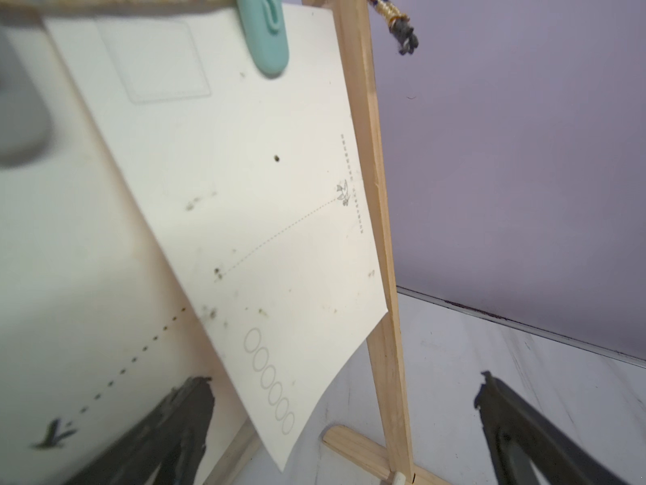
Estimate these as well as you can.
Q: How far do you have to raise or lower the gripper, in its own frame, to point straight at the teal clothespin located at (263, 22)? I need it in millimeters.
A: It's 106 mm up in the gripper's frame.
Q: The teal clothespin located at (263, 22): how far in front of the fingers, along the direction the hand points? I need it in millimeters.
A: 45 mm ahead.
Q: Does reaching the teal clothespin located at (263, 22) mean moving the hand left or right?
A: Pretty sure it's left.
